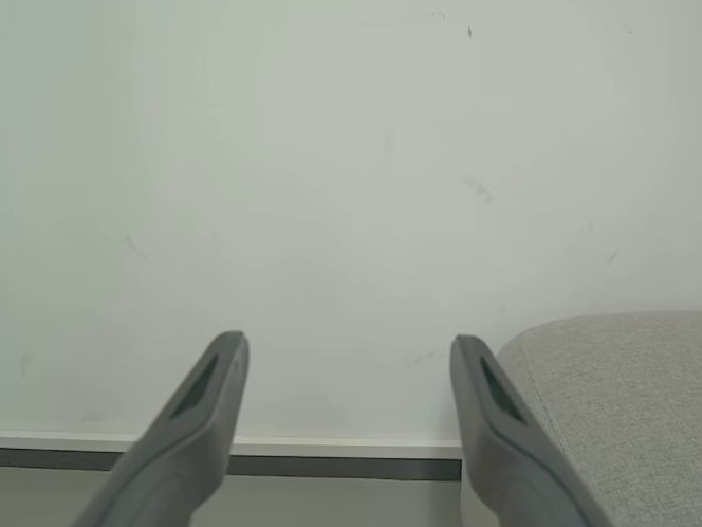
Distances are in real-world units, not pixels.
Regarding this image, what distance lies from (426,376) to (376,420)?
102 mm

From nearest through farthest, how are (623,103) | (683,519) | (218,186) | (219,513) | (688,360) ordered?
(683,519)
(688,360)
(623,103)
(218,186)
(219,513)

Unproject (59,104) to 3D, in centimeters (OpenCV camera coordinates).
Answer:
(-32.9, -17.9, 59.4)

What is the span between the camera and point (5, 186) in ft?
2.075

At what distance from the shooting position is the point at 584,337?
0.445 m

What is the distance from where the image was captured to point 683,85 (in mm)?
532

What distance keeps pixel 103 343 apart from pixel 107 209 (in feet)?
0.638

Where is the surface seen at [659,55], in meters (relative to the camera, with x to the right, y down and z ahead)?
(0.309, -0.209, 0.525)

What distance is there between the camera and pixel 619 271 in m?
0.607

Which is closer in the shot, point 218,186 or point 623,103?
point 623,103

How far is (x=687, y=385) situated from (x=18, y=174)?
2.373 feet

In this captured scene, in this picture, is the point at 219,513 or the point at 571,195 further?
the point at 219,513

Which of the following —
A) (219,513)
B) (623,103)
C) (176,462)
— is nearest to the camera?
(176,462)

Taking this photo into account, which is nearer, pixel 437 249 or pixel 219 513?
pixel 437 249

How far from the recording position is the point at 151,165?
0.610 metres

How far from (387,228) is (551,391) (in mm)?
285

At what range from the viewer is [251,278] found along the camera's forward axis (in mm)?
650

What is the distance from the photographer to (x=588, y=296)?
2.041 feet

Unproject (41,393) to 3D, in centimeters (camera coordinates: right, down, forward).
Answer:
(-45.9, 19.1, 74.0)

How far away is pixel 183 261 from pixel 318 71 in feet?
0.922

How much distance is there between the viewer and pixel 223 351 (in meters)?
0.098

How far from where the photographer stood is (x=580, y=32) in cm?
52.6

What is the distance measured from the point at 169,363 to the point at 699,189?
0.690 m
